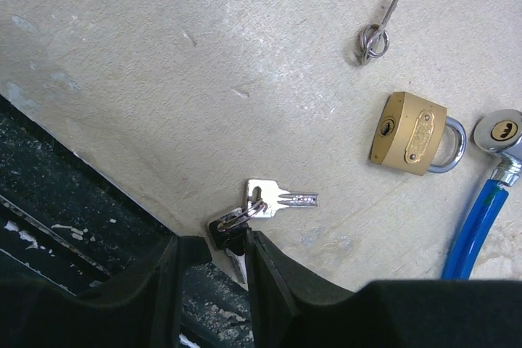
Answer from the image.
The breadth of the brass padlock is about 36mm.
